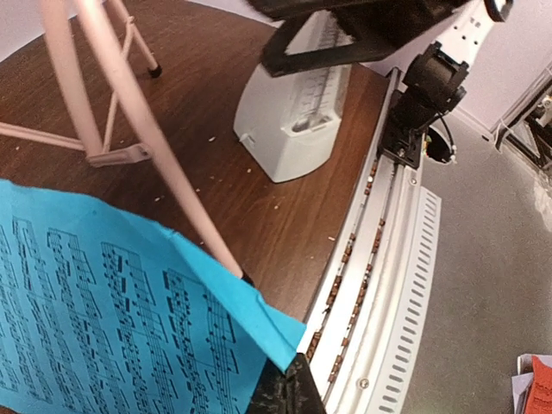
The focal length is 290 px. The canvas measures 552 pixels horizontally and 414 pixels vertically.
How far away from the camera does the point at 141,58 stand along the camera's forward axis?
0.395m

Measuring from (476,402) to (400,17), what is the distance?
38.6cm

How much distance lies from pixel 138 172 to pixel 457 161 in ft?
1.624

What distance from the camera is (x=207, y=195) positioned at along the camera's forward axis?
30.1cm

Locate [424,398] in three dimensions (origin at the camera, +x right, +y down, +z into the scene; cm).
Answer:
(14.8, 19.1, 23.9)

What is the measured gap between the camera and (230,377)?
0.318ft

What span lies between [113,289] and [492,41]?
0.689m

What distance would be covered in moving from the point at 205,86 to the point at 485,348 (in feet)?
1.719

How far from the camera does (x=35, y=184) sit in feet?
0.828

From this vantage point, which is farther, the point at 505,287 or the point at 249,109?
the point at 505,287

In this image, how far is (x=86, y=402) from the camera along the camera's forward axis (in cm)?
13.0

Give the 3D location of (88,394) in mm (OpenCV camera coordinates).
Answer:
(-120, 110, 127)

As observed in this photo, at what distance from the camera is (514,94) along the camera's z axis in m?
0.461

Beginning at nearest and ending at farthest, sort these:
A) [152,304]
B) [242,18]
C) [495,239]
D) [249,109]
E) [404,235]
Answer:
1. [152,304]
2. [249,109]
3. [404,235]
4. [495,239]
5. [242,18]

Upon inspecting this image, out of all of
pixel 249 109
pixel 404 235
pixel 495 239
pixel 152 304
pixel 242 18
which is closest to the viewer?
pixel 152 304

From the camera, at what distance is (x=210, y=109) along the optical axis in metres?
0.365

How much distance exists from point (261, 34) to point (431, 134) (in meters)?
0.383

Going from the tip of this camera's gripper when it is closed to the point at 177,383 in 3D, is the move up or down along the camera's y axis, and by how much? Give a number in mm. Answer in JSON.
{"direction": "down", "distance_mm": 21}

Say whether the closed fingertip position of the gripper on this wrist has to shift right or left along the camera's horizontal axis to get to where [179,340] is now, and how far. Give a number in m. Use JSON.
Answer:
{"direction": "left", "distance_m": 0.041}

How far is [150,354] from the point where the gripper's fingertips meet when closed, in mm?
62

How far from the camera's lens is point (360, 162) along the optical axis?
0.382 m

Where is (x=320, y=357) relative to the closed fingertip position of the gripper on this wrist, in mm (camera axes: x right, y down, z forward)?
(33, 78, 152)

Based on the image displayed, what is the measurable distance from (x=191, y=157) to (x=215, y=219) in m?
0.086

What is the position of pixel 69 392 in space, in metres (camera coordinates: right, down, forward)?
(-0.137, 0.112, 0.127)

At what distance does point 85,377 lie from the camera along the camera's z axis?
0.124m

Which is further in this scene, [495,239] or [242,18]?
[242,18]

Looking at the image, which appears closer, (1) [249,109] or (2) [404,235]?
(1) [249,109]
